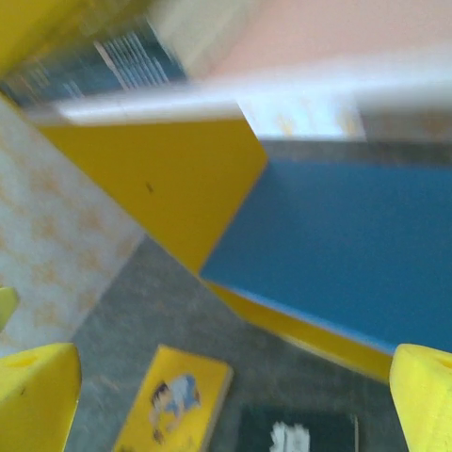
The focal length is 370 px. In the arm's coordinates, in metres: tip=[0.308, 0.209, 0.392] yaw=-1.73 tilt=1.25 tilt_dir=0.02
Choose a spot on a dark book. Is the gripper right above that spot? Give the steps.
Dark book: at (272, 428)
Where the gripper would land: below the image
Offset right in the image ≈ -0.147 m
Offset up in the image ≈ 0.078 m
Image right, in the arm's axes = (cos(yaw), sin(yaw)) = (cos(-1.73), sin(-1.73)) = (-0.159, -0.987)
Image up, in the arm's axes = (-sin(yaw), cos(yaw)) = (0.987, -0.159)
Move = offset right × image right + offset up × image up = -0.147 × (-0.159, -0.987) + 0.078 × (0.987, -0.159) = (0.100, 0.133) m
Goal = tip + move = (0.308, 0.209) + (0.100, 0.133) = (0.408, 0.342) m
Distance to move = √(0.100² + 0.133²) = 0.166 m
Lined up (within 0.02 m)? 0.166 ≥ 0.02, so no
